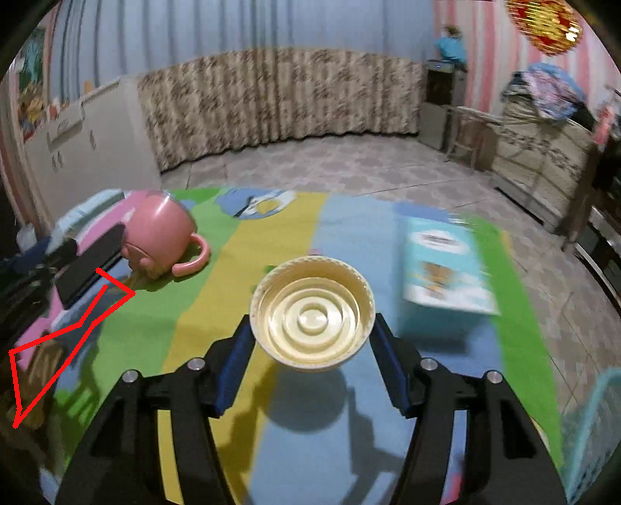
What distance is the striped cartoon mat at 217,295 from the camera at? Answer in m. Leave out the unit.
0.2
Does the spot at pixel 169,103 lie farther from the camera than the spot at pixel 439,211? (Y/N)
Y.
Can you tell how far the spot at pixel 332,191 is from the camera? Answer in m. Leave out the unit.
1.4
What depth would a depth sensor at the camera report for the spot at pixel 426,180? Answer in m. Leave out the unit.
1.5
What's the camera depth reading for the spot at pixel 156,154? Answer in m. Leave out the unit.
1.6
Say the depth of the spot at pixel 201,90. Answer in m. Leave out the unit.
1.5
